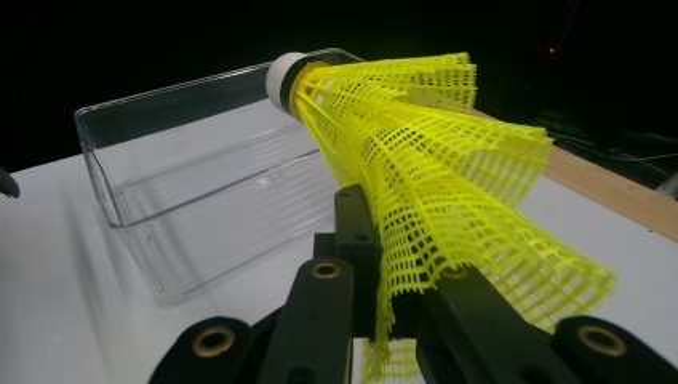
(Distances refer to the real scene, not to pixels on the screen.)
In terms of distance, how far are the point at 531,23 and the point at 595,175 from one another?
1179 mm

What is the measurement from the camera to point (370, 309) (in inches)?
3.17

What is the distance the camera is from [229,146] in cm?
36.7

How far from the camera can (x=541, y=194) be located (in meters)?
0.319

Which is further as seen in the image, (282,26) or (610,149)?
(610,149)

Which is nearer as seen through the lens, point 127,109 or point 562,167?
point 127,109

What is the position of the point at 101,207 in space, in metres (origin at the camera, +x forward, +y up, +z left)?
(0.188, -0.008, 0.129)

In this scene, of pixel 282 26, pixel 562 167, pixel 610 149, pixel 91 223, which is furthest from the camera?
pixel 610 149

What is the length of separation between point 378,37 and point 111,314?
1208 mm

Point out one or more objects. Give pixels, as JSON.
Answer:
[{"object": "cork", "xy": [282, 77]}]

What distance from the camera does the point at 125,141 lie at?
313 millimetres

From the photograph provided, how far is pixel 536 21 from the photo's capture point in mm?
1313

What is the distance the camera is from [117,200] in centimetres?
30.2

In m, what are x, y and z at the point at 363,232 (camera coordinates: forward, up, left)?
(0.081, -0.009, -0.006)

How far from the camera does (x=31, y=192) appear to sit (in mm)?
308

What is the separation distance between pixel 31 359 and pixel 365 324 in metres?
0.232

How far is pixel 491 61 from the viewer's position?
1.365 metres
